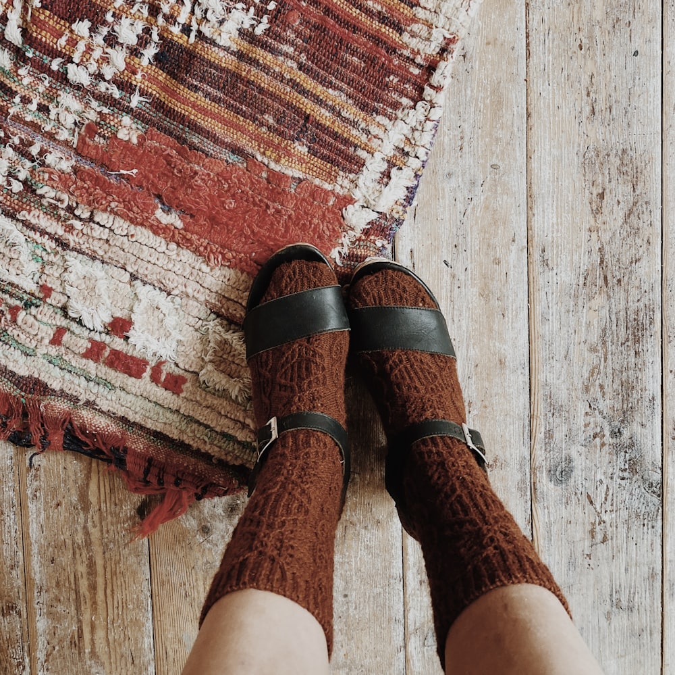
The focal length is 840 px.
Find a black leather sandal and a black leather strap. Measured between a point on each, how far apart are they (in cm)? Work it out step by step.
Black leather sandal: pixel (290, 329), depth ~ 78.3 cm
Black leather strap: pixel (293, 318), depth ~ 78.2 cm
Gap across the image ~ 1.1 cm
Depth gap = 78.3 - 78.2 = 0.1 cm
Total distance = sqrt(gap across the image**2 + depth gap**2) = sqrt(1.1**2 + 0.1**2) = 1.1 cm
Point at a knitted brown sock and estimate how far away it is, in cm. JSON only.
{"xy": [444, 472], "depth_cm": 72.4}
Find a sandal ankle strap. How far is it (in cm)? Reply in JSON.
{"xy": [301, 423], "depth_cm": 75.0}
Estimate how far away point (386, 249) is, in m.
0.813
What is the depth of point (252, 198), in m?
0.792
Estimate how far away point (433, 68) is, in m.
0.792
